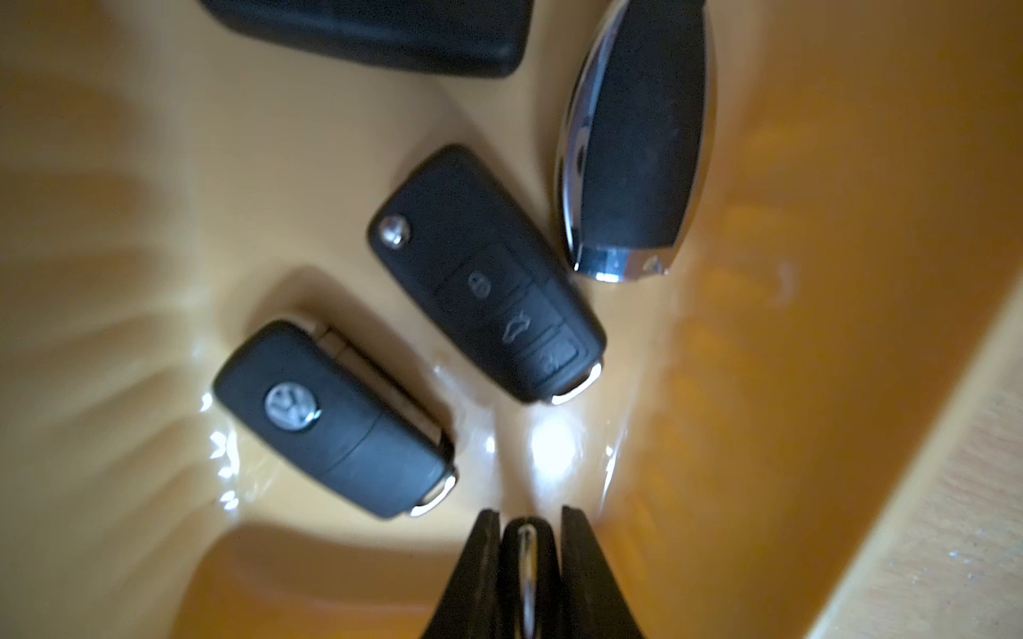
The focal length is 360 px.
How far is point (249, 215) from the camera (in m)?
0.09
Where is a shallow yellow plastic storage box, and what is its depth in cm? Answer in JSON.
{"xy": [204, 156], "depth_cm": 8.4}
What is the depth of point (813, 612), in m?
0.07
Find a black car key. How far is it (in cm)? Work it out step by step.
Location: (456, 240)
Opposite edges: (405, 183), (584, 389)
Size in the image = sqrt((584 - 405)**2 + (389 - 183)**2) = 273 px
True size ~ 6.9 cm
Distance from the camera = focal length * true size / size in the image = 360 * 6.9 / 273 = 9.1 cm
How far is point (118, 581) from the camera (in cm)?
8.9
